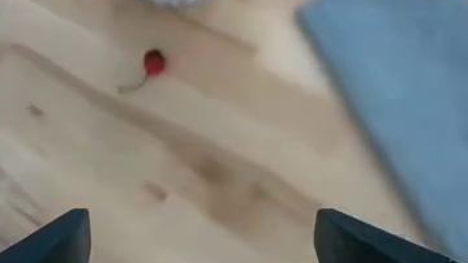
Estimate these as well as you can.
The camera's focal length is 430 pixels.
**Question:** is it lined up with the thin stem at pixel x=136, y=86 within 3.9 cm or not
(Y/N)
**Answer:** N

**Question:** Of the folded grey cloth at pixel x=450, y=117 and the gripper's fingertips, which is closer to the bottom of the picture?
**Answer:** the gripper's fingertips

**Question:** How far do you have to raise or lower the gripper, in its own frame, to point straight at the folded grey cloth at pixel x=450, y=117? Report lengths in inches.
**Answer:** down: 1.1

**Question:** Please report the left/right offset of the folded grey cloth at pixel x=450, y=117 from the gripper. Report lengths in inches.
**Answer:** right: 7.5

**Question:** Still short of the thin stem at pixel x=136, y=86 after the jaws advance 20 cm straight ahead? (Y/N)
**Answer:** Y

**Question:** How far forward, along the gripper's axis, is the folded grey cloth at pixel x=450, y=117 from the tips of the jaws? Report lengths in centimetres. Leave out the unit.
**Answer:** 20.5

